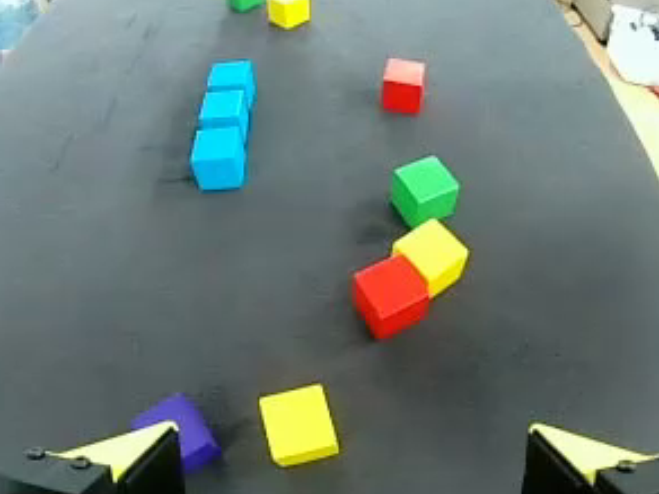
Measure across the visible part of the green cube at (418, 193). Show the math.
Actual span ~ 4.1 cm
Edge pixels: (394, 203), (455, 180)
Span in pixels = sqrt((455 - 394)**2 + (203 - 180)**2) = 65 px
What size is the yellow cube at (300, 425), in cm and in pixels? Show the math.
Actual span ~ 3.0 cm
Edge pixels: (267, 433), (331, 418)
Span in pixels = sqrt((331 - 267)**2 + (433 - 418)**2) = 66 px
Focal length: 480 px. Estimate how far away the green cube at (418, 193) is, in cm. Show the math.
Distance from the camera = focal length * actual span / span in pixels = 480 * 4.1 / 65 = 30.3 cm
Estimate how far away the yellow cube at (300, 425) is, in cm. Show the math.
Distance from the camera = focal length * actual span / span in pixels = 480 * 3.0 / 66 = 21.8 cm
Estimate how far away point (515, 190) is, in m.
0.320
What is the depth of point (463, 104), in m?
0.368
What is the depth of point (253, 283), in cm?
28.0
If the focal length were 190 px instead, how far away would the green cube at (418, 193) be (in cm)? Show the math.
Distance from the camera = focal length * actual span / span in pixels = 190 * 4.1 / 65 = 12.0 cm
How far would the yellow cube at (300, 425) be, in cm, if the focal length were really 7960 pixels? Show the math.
Distance from the camera = focal length * actual span / span in pixels = 7960 * 3.0 / 66 = 361.8 cm
